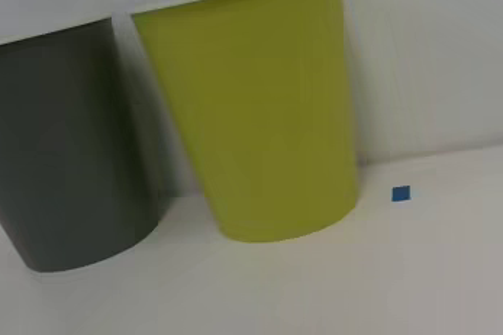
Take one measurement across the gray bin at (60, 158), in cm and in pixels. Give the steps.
Actual size ≈ 22.4 cm
Opposite edges: (20, 41), (101, 260)
Size in pixels = √((101 − 20)² + (260 − 41)²) = 233 px
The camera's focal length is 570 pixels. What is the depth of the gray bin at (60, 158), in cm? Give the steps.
Depth = focal length × actual size / size in pixels = 570 × 22.4 / 233 = 54.8 cm
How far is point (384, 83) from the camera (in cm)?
64.7
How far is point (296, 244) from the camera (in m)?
0.545
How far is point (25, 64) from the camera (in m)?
0.487
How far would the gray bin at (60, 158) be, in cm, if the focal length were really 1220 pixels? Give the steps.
Depth = focal length × actual size / size in pixels = 1220 × 22.4 / 233 = 117.3 cm
